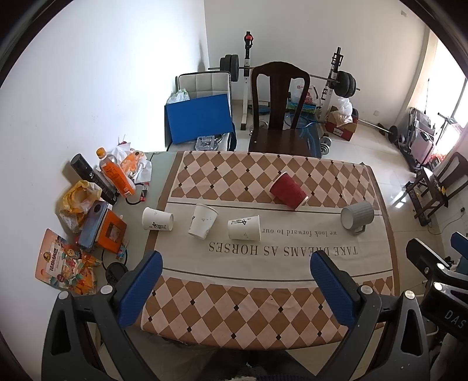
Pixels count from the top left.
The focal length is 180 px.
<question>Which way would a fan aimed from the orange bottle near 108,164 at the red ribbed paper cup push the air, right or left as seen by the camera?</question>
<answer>right</answer>
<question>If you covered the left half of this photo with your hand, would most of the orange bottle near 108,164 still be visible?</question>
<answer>no</answer>
